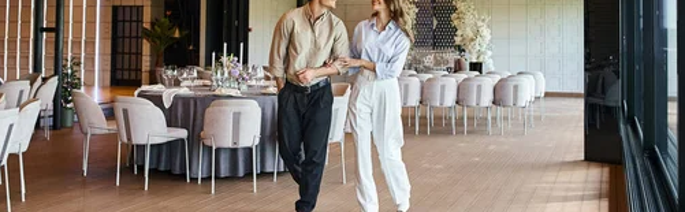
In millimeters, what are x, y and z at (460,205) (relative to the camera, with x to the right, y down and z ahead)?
(858, 728, 5327)

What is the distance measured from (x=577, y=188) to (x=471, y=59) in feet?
28.8

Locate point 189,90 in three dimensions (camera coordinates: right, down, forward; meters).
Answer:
(-1.43, -0.14, 6.77)

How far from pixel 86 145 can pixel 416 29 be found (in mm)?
14275

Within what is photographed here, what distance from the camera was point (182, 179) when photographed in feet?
20.7

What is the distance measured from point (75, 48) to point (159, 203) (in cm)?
1530

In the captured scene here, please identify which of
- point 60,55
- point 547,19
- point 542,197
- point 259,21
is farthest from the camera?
point 547,19

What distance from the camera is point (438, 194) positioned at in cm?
576

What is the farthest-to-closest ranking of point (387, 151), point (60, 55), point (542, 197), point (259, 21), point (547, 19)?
1. point (547, 19)
2. point (259, 21)
3. point (60, 55)
4. point (542, 197)
5. point (387, 151)

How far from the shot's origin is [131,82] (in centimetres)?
2082

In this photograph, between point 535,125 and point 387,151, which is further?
point 535,125

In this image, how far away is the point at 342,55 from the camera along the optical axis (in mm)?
4546

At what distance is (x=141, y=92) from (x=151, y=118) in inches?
39.7

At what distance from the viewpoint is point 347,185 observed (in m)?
6.19

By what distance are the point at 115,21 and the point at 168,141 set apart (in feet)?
50.1

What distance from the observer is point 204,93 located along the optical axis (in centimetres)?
653

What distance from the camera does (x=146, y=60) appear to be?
18631 mm

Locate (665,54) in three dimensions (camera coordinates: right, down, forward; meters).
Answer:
(1.83, -0.29, 4.15)

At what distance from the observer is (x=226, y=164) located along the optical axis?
6.29 metres

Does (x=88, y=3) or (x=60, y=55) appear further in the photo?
(x=88, y=3)

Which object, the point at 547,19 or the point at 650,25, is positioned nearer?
the point at 650,25

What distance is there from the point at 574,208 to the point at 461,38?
9.66m

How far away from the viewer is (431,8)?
20.0m
